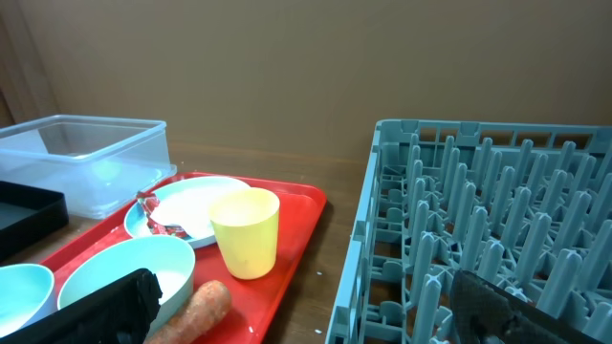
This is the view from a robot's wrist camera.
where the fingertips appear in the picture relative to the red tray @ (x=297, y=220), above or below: below
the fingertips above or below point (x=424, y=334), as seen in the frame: above
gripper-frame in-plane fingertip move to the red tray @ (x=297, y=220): left by 0.010m and down by 0.179m
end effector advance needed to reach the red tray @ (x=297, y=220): 0.306m
